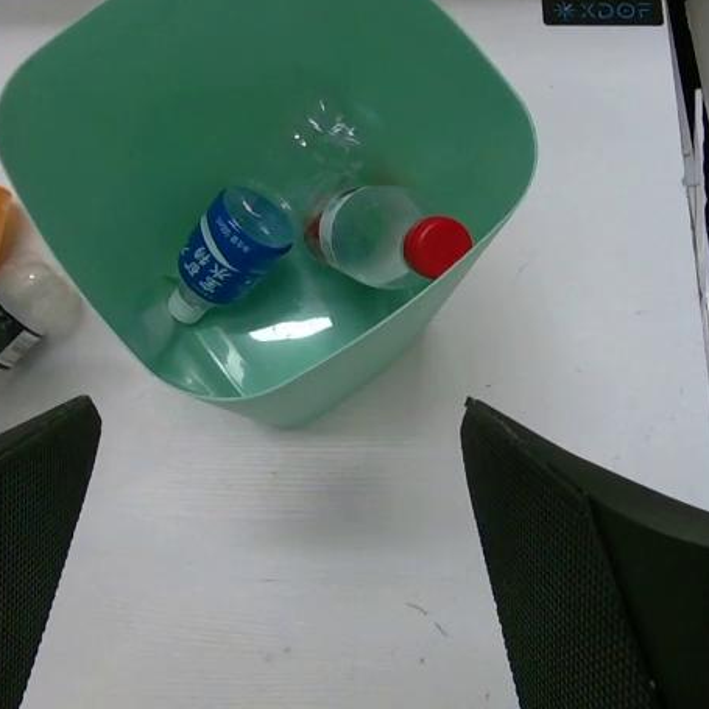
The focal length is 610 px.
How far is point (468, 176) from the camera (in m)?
0.333
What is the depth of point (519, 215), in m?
0.528
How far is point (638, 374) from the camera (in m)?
0.490
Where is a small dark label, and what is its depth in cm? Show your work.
Pixel: (600, 8)
Edge pixels: (543, 10), (661, 10)
Apparent span = 661 − 543 = 118 px
True span ≈ 11.0 cm
Depth = focal length × true span / apparent span = 610 × 11.0 / 118 = 56.9 cm
